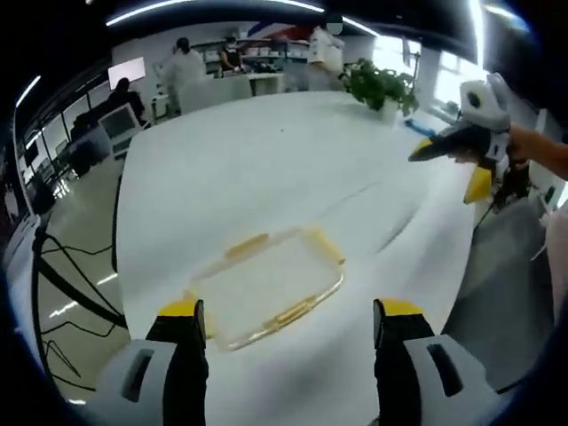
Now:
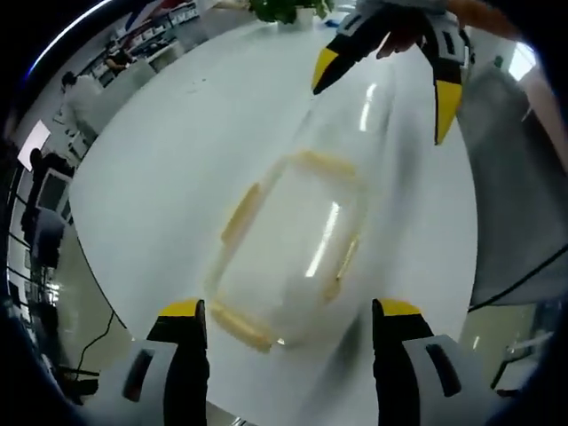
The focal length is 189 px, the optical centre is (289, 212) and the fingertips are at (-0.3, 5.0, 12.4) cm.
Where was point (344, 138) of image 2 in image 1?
[355, 233]
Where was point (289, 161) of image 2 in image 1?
[300, 232]
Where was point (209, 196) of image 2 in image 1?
[234, 222]
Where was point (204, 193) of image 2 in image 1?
[232, 218]
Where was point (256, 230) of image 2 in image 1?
[249, 263]
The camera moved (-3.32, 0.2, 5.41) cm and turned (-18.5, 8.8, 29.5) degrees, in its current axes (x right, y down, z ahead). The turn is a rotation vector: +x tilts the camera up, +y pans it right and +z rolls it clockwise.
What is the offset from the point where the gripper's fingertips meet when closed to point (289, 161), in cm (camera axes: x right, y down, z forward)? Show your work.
In image 1: (300, 232)
Lens distortion: small
Without the rotation = (300, 232) rotated by (18.5, -8.8, -29.5) degrees = (265, 172)
Shift in x = 265 - 289 = -24 px
Pixels from centre = 265 - 289 = -24 px
Depth = (focal length * move right - pixels from centre * move ahead) / shift = (189 * (-3.32) - (-24) * 5.41) / (-24) = (-627.48 - (-129.84)) / (-24) = -497.64 / (-24) = 20.7 cm
Right of the camera: about 0.0 cm
Down from the camera: about -5.8 cm
From the fingertips = (right, down, depth) - fingertips = (0.0, -5.8, 20.7) - (-0.3, 5.0, 12.4) = (0.3, -10.8, 8.3) cm
Would closing now pinch that exact spot? no
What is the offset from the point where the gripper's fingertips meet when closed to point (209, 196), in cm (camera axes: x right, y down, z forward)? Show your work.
In image 1: (234, 222)
Lens distortion: too large to triangulate
Depth by eye: about 20.7 cm
Right of the camera: about -9.4 cm
Down from the camera: about -1.9 cm
From the fingertips = (right, down, depth) - fingertips = (-9.4, -1.9, 20.7) - (-0.3, 5.0, 12.4) = (-9.1, -6.9, 8.3) cm
Would closing now pinch that exact spot? no
